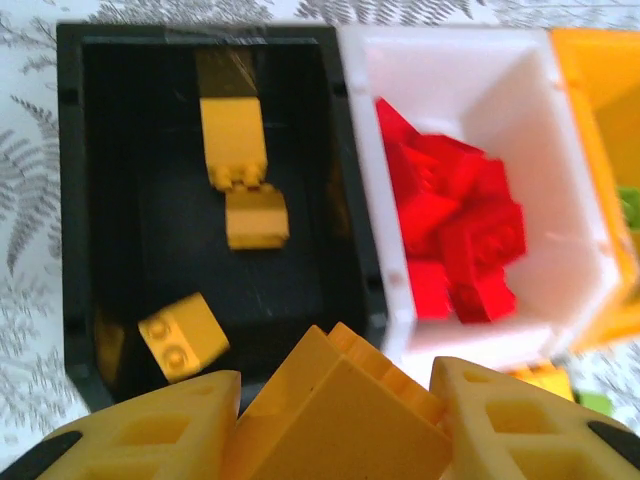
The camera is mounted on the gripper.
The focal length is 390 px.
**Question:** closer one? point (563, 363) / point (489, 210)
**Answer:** Point (489, 210).

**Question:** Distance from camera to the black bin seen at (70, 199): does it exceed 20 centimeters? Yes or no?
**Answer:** No.

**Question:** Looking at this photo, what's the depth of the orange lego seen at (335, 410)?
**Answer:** About 7.0 centimeters.

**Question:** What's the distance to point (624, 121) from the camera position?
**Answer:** About 28.4 centimeters.

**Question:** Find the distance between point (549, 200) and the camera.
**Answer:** About 21.1 centimeters.

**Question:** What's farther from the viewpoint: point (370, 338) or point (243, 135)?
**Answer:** Point (243, 135).

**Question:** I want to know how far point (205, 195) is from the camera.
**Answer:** About 23.1 centimeters.

